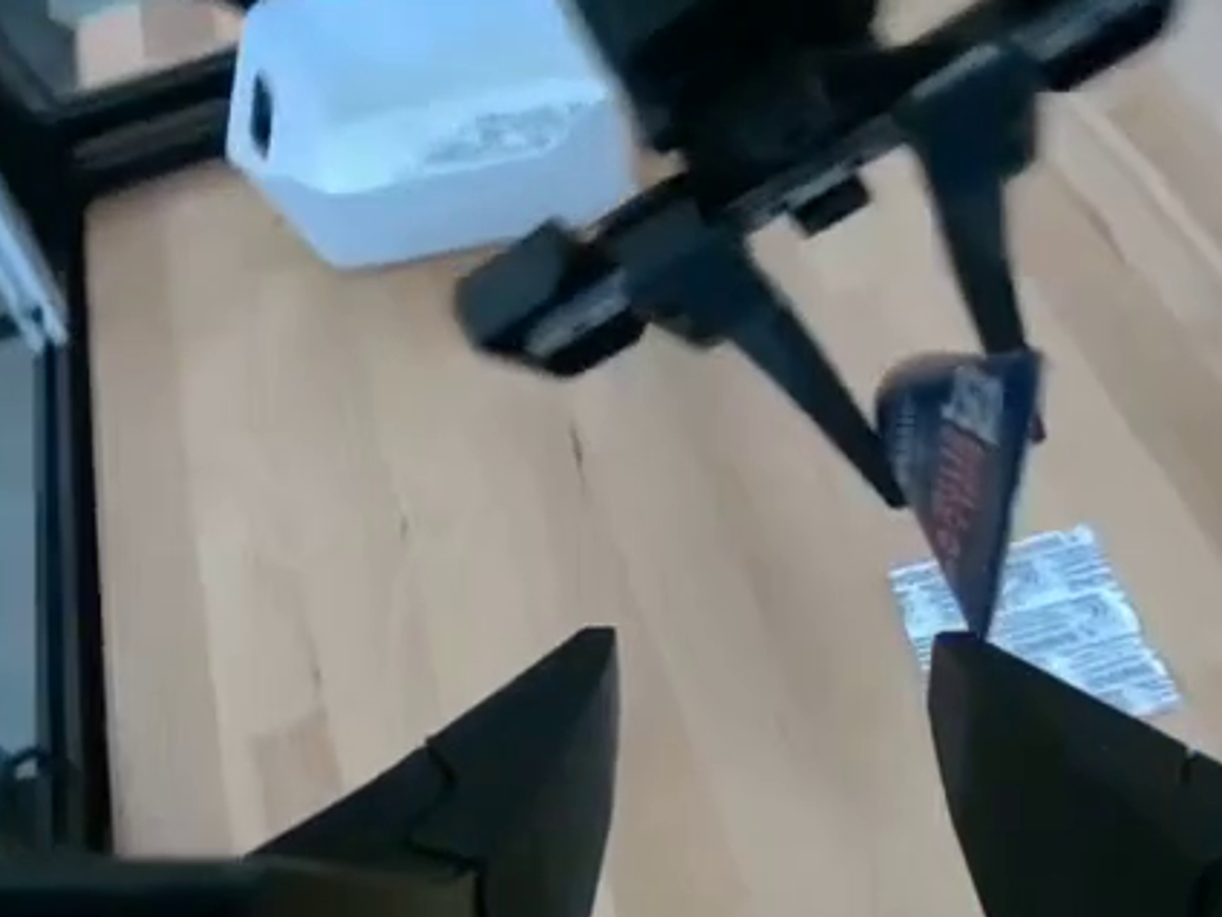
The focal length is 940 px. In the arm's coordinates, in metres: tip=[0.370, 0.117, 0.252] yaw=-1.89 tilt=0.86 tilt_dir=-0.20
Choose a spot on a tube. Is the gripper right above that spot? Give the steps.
Tube: pixel (961, 483)
Spot straight below the gripper: (819, 907)
Gap right in the image ~ 0.029 m
Gap up in the image ~ 0.042 m
Image right, in the arm's axes = (cos(yaw), sin(yaw)) = (cos(-1.89), sin(-1.89)) = (-0.314, -0.949)
Image up, in the arm's axes = (-sin(yaw), cos(yaw)) = (0.949, -0.314)
Move = gap right * image right + gap up * image up = 0.029 * (-0.314, -0.949) + 0.042 * (0.949, -0.314) = (0.031, -0.041) m
Target = tip + move = (0.370, 0.117) + (0.031, -0.041) = (0.401, 0.076) m
Length of the move = sqrt(0.031**2 + (-0.041)**2) = 0.051 m
Lined up (within 0.02 m)? 0.051 >= 0.02, so no
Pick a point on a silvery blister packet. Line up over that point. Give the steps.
Silvery blister packet: pixel (1041, 624)
Spot straight below the gripper: (819, 907)
Gap right in the image ~ 0.097 m
Gap up in the image ~ 0.108 m
Image right, in the arm's axes = (cos(yaw), sin(yaw)) = (cos(-1.89), sin(-1.89)) = (-0.314, -0.949)
Image up, in the arm's axes = (-sin(yaw), cos(yaw)) = (0.949, -0.314)
Move = gap right * image right + gap up * image up = 0.097 * (-0.314, -0.949) + 0.108 * (0.949, -0.314) = (0.072, -0.126) m
Target = tip + move = (0.370, 0.117) + (0.072, -0.126) = (0.442, -0.009) m
Length of the move = sqrt(0.072**2 + (-0.126)**2) = 0.145 m
Already lined up (within 0.02 m)? 0.145 >= 0.02, so no
